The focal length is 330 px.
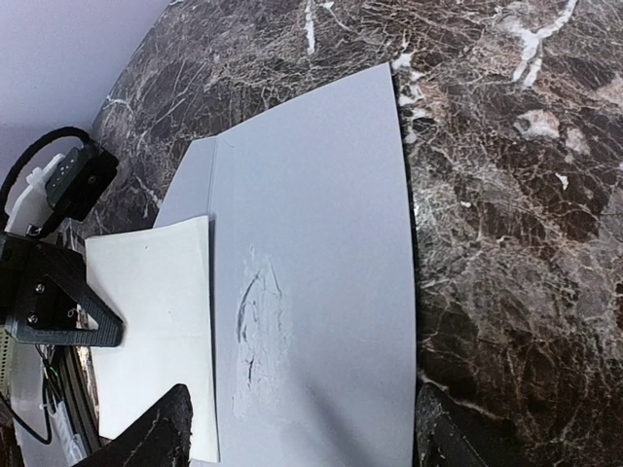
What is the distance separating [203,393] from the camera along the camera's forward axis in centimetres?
14.7

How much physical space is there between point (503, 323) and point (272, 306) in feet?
0.29

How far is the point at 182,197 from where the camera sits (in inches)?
7.83

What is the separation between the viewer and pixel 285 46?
18.1cm

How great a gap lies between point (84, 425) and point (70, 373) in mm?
60

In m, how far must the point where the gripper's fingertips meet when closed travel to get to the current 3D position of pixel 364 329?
0.03

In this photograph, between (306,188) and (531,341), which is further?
(306,188)

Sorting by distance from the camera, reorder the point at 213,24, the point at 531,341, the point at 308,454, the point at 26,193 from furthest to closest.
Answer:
the point at 213,24 → the point at 26,193 → the point at 308,454 → the point at 531,341

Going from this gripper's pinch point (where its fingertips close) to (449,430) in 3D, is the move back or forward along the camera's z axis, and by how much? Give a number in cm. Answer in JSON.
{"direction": "back", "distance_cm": 2.5}

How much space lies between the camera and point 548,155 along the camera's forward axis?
3.49 inches

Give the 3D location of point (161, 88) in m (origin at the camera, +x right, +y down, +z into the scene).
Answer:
(-0.133, -0.138, 0.276)

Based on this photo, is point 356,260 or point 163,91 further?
point 163,91

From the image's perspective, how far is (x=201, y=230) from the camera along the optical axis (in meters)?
0.17

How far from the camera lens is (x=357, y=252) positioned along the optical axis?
0.12 meters

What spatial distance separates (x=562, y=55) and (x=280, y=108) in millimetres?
136

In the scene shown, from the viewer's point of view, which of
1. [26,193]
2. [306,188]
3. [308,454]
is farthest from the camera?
[26,193]

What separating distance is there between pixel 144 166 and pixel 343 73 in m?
0.18

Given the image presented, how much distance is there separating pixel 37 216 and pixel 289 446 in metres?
0.21

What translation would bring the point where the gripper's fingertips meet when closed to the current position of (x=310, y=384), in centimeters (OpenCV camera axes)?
(0.3, 0.5, 2.4)

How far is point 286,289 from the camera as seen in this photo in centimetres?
13.5

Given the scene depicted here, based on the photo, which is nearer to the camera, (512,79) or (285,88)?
(512,79)

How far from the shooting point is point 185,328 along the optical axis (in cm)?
16.1

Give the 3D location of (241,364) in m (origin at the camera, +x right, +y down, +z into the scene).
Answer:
(-0.027, 0.058, 0.139)

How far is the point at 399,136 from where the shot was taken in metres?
0.12

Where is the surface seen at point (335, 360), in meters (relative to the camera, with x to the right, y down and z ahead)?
(0.012, 0.046, 0.115)

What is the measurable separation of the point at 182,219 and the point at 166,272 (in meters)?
0.04

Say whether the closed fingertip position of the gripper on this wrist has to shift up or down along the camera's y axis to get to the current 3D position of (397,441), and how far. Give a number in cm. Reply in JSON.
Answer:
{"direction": "down", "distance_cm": 1.7}
